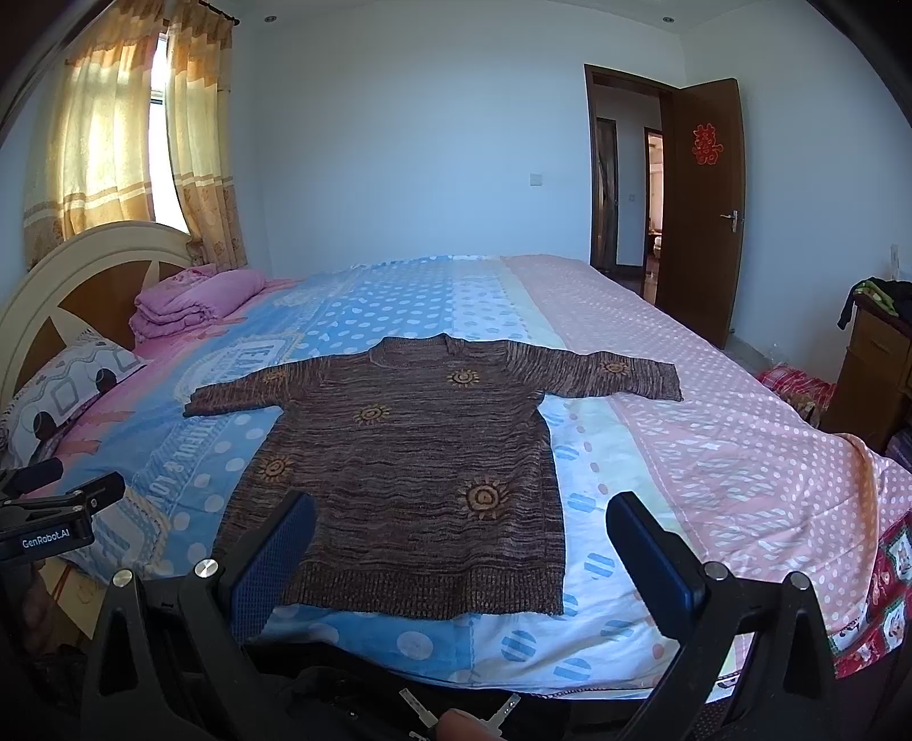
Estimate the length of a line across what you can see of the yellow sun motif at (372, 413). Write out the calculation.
Actual size ~ 5.1 cm
Edge pixels: (355, 420), (389, 407)
Size in the image = sqrt((389 - 355)**2 + (420 - 407)**2) = 36 px
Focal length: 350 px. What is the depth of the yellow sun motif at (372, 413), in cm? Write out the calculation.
Distance from the camera = focal length * actual size / size in the image = 350 * 5.1 / 36 = 49.6 cm
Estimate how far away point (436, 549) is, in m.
0.305
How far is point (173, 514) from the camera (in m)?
0.319
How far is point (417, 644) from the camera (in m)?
0.234
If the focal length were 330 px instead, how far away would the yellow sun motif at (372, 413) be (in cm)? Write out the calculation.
Distance from the camera = focal length * actual size / size in the image = 330 * 5.1 / 36 = 46.7 cm
